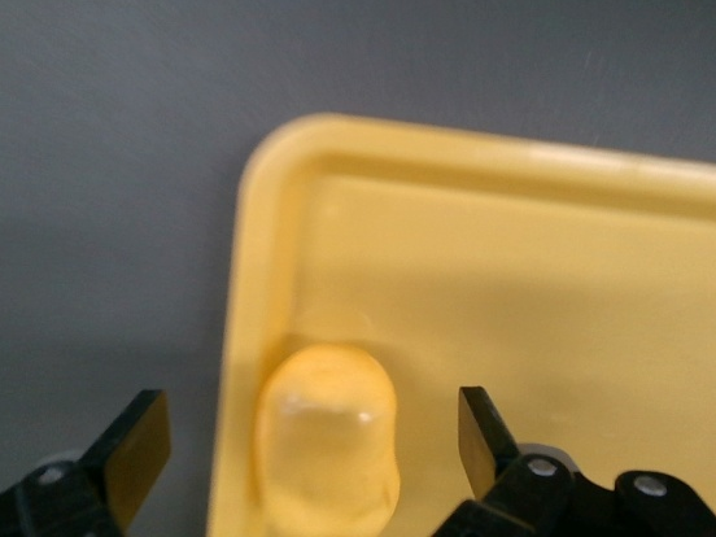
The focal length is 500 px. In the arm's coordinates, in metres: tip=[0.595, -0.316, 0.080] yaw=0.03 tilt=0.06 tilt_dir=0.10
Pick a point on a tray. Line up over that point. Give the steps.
Tray: at (571, 280)
Going straight down, the gripper lands at: (315, 381)
Gap right in the picture ≈ 0.125 m
Gap up in the picture ≈ 0.029 m
Picture right, in the arm's axes = (cos(yaw), sin(yaw)) = (cos(0.03), sin(0.03)) = (1.000, 0.030)
Picture up, in the arm's axes = (-sin(yaw), cos(yaw)) = (-0.030, 1.000)
Move = gap right × picture right + gap up × picture up = 0.125 × (1.000, 0.030) + 0.029 × (-0.030, 1.000) = (0.124, 0.033) m
New position = tip + move = (0.595, -0.316) + (0.124, 0.033) = (0.719, -0.283) m
Distance to move = √(0.124² + 0.033²) = 0.128 m
Lined up before the move (within 0.02 m)? 0.128 ≥ 0.02, so no
